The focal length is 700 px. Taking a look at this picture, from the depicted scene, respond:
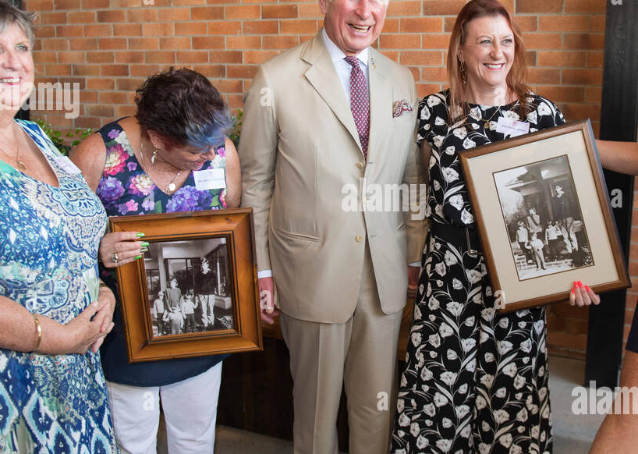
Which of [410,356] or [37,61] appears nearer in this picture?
[410,356]

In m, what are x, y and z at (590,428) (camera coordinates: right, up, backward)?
(1.24, -0.92, -3.11)

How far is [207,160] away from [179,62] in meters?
2.71

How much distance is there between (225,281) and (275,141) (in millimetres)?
493

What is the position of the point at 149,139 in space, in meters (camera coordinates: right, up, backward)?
(-0.49, 0.25, -2.10)

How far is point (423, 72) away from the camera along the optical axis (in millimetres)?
3832

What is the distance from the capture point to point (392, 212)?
2330 mm

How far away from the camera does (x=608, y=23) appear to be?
3.07 meters

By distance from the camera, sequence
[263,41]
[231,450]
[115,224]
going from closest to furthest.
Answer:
[115,224] → [231,450] → [263,41]

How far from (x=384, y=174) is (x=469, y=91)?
1.28 ft

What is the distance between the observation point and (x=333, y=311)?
90.3 inches

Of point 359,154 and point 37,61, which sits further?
point 37,61

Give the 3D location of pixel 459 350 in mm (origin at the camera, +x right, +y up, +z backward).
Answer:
(472, -414, -2317)

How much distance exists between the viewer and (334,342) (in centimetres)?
234

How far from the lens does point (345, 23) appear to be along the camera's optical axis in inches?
87.6

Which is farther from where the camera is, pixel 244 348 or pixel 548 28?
pixel 548 28

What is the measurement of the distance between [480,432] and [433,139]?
1021 mm

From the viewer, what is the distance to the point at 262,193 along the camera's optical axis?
2347mm

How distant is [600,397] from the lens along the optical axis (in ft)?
10.7

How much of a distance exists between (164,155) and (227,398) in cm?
162

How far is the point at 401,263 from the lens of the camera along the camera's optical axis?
2371 mm

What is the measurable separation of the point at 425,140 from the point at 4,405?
1449 millimetres

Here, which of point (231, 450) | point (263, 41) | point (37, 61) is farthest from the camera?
point (37, 61)
